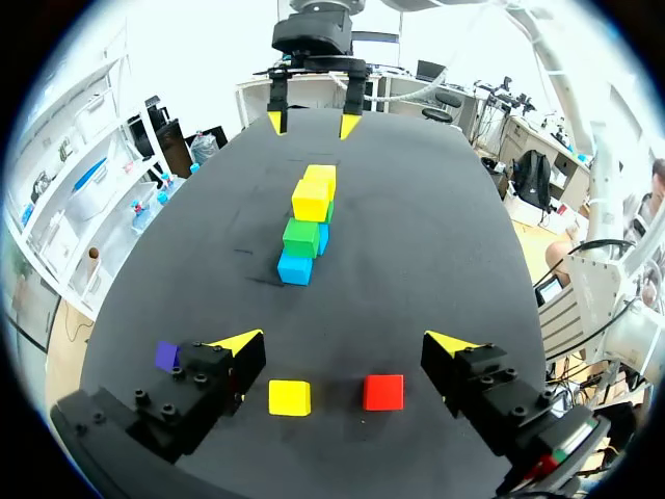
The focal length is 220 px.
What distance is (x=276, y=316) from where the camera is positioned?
0.22 meters

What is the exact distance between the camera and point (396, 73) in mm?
1888

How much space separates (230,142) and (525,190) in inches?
71.45

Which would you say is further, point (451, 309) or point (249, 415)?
point (451, 309)

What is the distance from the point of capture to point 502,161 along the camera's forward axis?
1.53m

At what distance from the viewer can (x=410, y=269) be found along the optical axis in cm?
25.3

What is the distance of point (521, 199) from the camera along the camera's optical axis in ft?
4.07

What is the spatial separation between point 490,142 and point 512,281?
98.47 inches

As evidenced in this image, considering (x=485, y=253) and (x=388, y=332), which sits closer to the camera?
(x=388, y=332)

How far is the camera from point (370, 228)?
0.29 metres

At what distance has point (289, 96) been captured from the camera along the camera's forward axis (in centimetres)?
248.0

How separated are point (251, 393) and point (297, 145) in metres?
0.48

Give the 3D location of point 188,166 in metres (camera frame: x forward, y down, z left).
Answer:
(1.476, -0.775, 1.366)

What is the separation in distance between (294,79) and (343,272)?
8.564 ft

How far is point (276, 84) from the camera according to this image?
217 millimetres

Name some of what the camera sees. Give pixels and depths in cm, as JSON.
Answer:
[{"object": "red cube", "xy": [383, 391], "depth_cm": 14.7}, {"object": "loose yellow cube", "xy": [289, 397], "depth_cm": 14.2}, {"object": "purple cube", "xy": [167, 357], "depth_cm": 14.9}]

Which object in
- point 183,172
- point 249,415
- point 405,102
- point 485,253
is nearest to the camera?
point 249,415

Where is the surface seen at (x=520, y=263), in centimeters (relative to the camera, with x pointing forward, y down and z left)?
(25.7, 1.5, -27.6)
